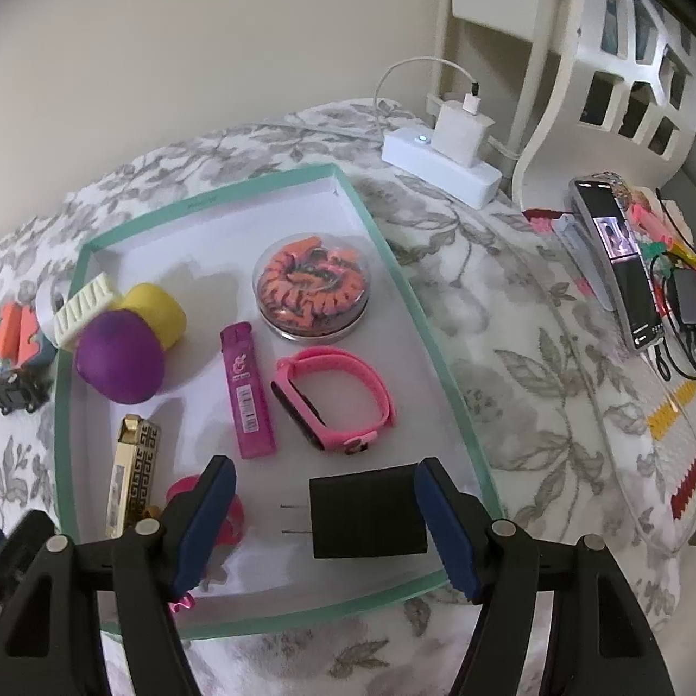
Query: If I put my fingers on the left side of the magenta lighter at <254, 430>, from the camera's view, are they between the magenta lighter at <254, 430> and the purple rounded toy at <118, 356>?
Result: Yes.
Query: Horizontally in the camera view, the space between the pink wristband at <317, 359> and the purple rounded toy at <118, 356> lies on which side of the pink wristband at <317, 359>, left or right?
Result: Left.
